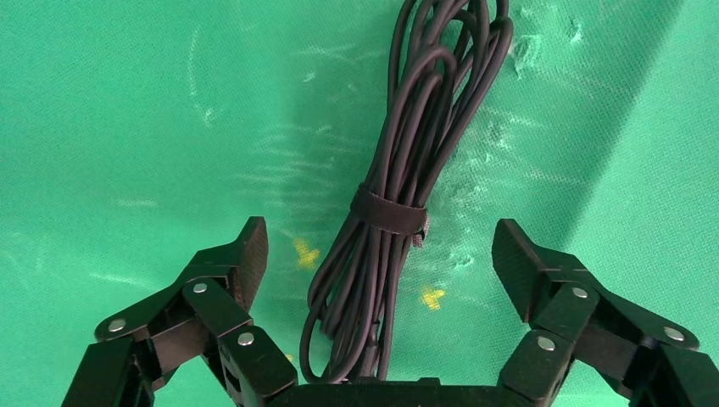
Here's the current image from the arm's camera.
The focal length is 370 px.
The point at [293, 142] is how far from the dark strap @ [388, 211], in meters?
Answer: ~0.057 m
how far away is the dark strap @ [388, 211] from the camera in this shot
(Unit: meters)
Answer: ~0.137 m
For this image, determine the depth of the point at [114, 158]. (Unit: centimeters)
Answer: ~17.0 cm
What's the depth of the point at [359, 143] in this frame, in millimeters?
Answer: ~162 mm
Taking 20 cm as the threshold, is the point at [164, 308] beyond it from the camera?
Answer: No
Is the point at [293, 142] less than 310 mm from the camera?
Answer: Yes
